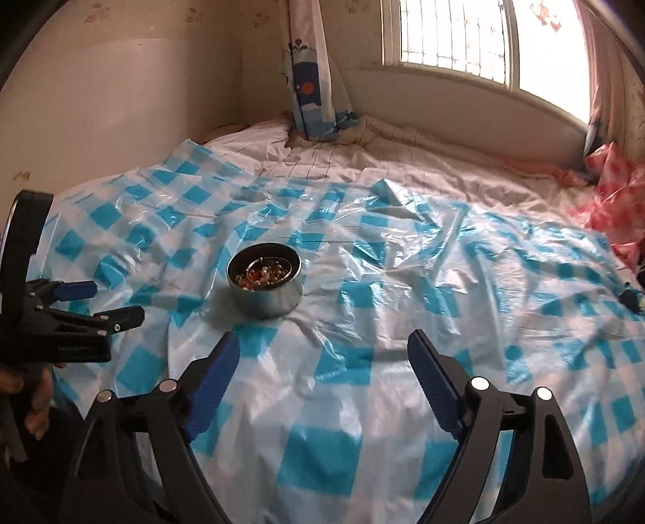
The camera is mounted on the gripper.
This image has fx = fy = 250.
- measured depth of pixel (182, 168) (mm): 587
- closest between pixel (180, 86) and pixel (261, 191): pixel (261, 191)
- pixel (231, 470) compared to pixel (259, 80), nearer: pixel (231, 470)
